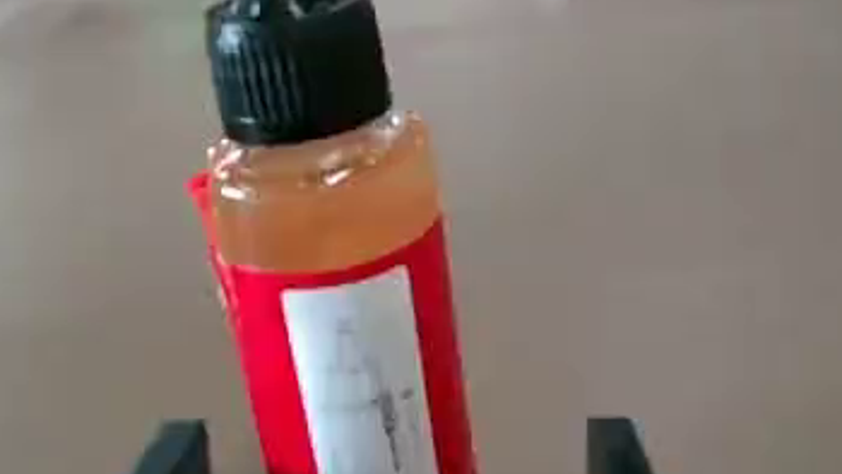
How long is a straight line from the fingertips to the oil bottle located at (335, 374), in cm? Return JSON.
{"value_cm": 4.1}
